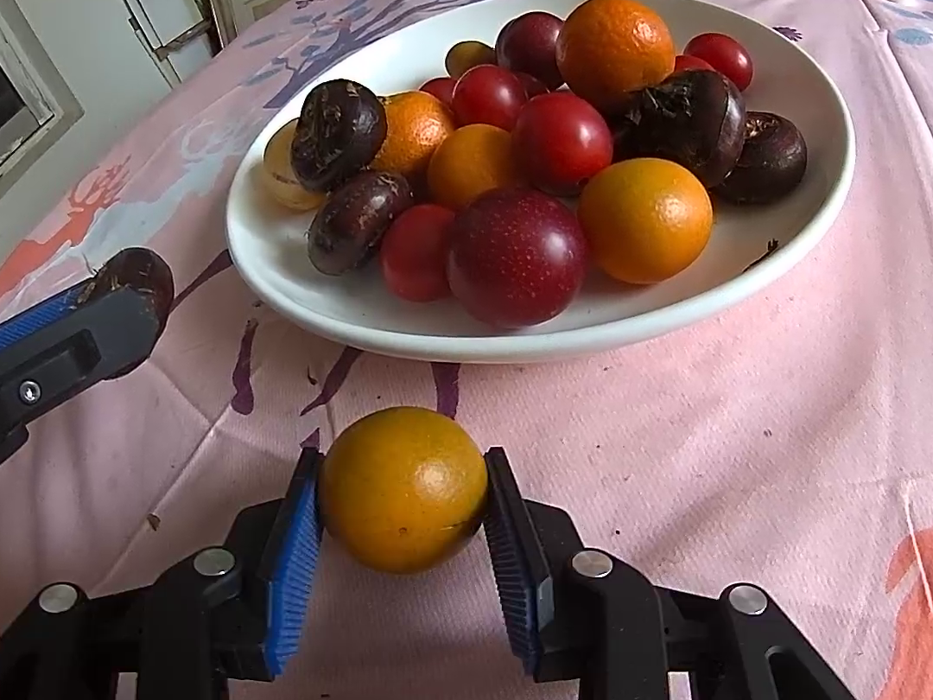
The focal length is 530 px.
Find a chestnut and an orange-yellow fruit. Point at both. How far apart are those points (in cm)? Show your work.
Chestnut: pixel (360, 209), depth: about 16.4 cm
Orange-yellow fruit: pixel (644, 213), depth: about 12.9 cm
Gap in the image plane: about 7.8 cm
Depth gap = 16.4 - 12.9 = 3.5 cm
Distance = sqrt(gap in the image plane^2 + depth gap^2) = sqrt(7.8^2 + 3.5^2) = 8.5 cm
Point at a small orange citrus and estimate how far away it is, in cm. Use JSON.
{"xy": [615, 49], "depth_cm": 15.2}
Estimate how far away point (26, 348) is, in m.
0.101
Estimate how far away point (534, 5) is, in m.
0.262
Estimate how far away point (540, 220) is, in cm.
12.9
